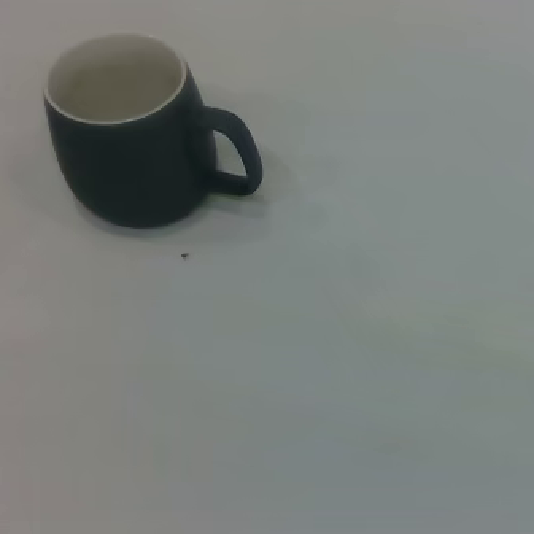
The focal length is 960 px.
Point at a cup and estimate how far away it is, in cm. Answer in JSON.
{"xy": [124, 132], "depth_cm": 52.8}
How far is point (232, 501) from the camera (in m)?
0.498
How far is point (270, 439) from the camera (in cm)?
51.7
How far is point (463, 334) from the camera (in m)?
0.550
